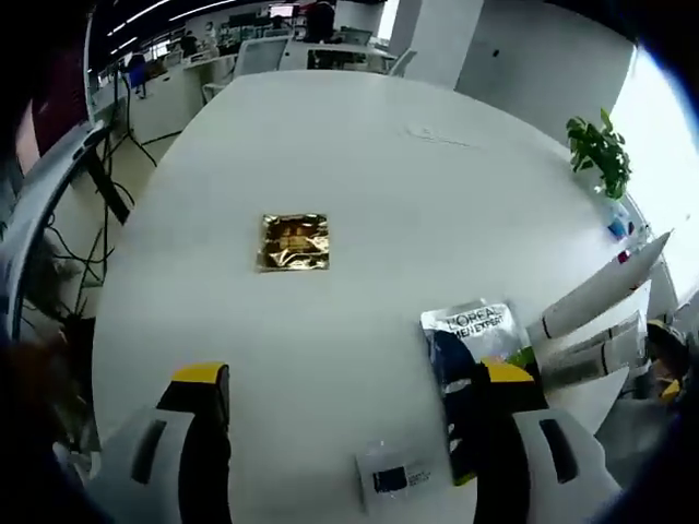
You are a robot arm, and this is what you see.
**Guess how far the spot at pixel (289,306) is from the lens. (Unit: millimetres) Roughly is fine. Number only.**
173

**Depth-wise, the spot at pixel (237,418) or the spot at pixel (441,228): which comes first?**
spot at pixel (237,418)

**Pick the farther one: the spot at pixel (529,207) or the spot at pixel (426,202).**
spot at pixel (529,207)

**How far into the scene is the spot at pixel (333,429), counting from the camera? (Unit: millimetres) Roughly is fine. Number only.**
128

